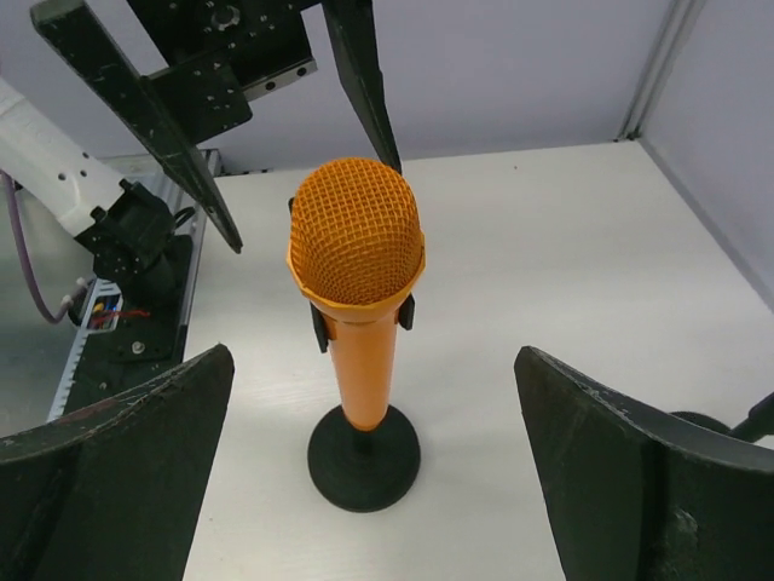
Q1. How distant is the microphone at (356, 251) from the gripper fingertips?
A1. 3.4 centimeters

Q2. how far is the orange handle at (360, 345) off the gripper centerline, left or right?
A2. left 0.7 centimeters

Q3. In gripper-forward terms, how far away is the orange handle at (360, 345) from the tips?
A3. 3.4 centimeters

